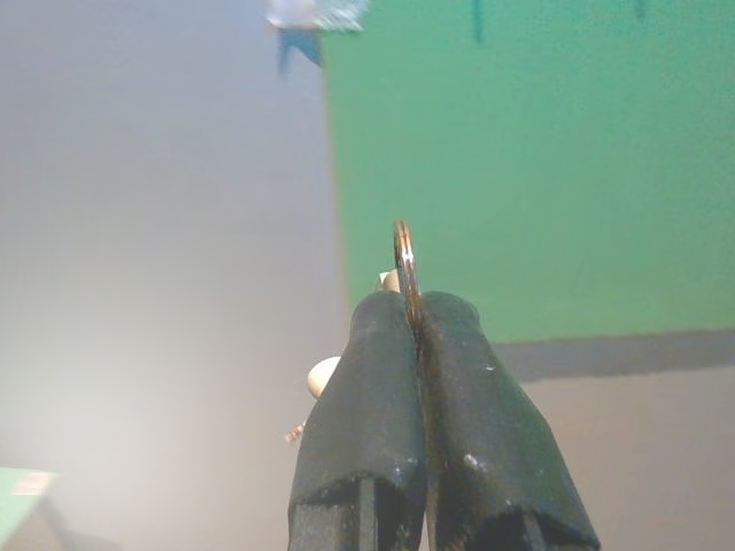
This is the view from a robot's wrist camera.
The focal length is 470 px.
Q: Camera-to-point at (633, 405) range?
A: The camera sees the point at (633, 405) at a depth of 45.4 cm.
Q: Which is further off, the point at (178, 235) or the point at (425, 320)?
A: Comparing how far the point at (178, 235) and the point at (425, 320) are from the camera, the farther is the point at (178, 235).
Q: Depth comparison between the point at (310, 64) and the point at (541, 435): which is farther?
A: Of the point at (310, 64) and the point at (541, 435), the more remote from the camera is the point at (310, 64).
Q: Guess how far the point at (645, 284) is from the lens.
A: From where the picture was taken, the point at (645, 284) is about 38.2 cm away.
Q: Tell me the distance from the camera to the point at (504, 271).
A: The distance between the lens and the point at (504, 271) is 37.6 cm.
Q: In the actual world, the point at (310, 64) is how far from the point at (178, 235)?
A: The 3D distance between the point at (310, 64) and the point at (178, 235) comes to 17.3 cm.
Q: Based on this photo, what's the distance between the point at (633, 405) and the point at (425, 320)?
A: The direct distance between the point at (633, 405) and the point at (425, 320) works out to 46.0 cm.
